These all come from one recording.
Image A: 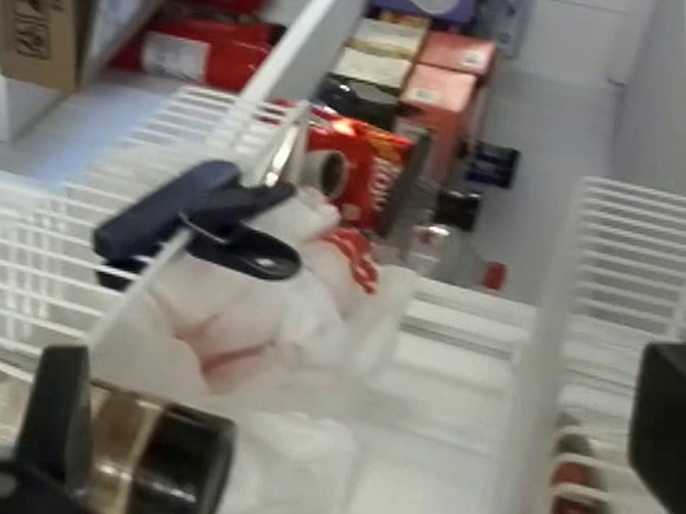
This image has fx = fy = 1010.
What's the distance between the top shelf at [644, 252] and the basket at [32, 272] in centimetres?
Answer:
23.0 centimeters
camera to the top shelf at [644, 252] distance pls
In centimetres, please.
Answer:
40.6 centimeters
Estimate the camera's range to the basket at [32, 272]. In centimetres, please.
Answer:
32.3 centimeters
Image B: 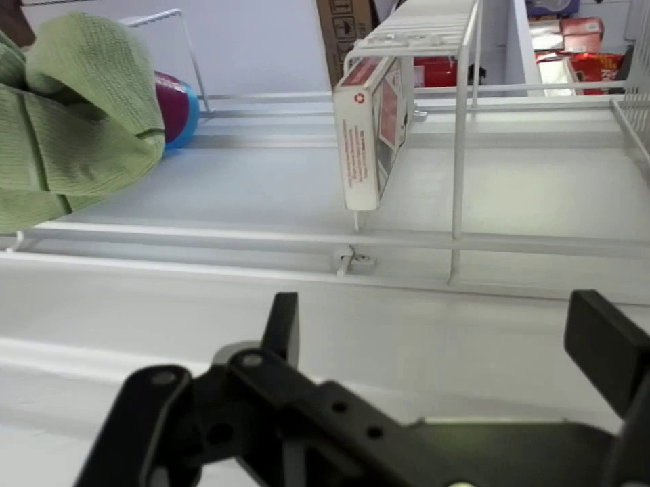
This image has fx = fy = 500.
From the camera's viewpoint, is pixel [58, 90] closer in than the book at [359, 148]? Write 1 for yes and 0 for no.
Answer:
0
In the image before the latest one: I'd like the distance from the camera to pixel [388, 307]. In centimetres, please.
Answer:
44.9 centimeters
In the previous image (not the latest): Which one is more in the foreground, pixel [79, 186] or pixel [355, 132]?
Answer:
pixel [79, 186]
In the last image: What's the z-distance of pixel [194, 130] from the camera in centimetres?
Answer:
53.3 centimeters
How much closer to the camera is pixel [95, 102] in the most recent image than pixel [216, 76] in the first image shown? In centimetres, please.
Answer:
114.7 centimeters
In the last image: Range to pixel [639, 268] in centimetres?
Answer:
26.5 centimeters
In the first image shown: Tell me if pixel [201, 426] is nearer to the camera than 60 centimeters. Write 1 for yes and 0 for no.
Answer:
1
